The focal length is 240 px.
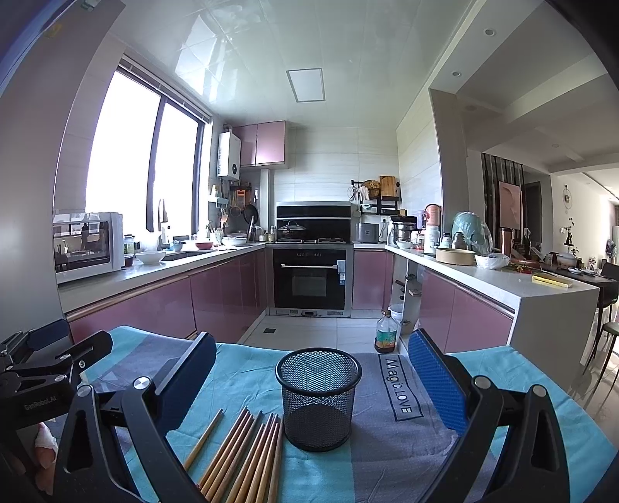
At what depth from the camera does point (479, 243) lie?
4.246 ft

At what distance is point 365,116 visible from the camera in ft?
7.461

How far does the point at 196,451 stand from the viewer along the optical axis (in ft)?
0.602

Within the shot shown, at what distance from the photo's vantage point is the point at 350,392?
0.690 feet

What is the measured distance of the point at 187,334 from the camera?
41.41 inches

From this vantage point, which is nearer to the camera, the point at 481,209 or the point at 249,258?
the point at 249,258

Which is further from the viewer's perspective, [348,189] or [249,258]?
[348,189]

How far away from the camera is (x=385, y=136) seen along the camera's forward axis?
2.578 meters

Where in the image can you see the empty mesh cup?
[318,399]

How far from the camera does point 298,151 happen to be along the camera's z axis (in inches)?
107.52

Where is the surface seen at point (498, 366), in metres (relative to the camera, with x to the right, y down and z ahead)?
(0.345, 0.181, 0.308)

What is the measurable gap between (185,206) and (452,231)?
240.6cm

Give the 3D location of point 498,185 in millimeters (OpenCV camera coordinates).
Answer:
(2689, -1186, 2477)

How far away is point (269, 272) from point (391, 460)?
234.3cm

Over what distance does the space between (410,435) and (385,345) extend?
5.277 ft

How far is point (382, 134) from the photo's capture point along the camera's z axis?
2.577 metres

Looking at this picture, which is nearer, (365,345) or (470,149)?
(365,345)

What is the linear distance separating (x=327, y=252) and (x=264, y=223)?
966 millimetres
